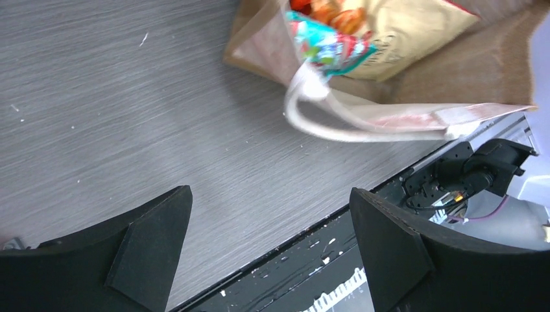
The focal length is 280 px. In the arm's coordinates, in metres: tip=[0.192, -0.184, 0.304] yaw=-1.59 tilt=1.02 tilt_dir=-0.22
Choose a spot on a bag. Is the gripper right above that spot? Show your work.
Bag: pixel (472, 77)
Where the gripper would land: (210, 190)
Gap right in the picture ≈ 0.328 m
Gap up in the picture ≈ 0.152 m
Picture right, in the arm's axes = (cos(yaw), sin(yaw)) = (cos(-1.59), sin(-1.59)) = (-0.019, -1.000)
Picture up, in the arm's axes = (-sin(yaw), cos(yaw)) = (1.000, -0.019)
Move = gap right × picture right + gap up × picture up = 0.328 × (-0.019, -1.000) + 0.152 × (1.000, -0.019) = (0.146, -0.331) m
Target = tip + move = (0.192, -0.184) + (0.146, -0.331) = (0.338, -0.515) m
Length of the move = √(0.146² + (-0.331)²) = 0.362 m
Lined up (within 0.02 m)? 0.362 ≥ 0.02, so no
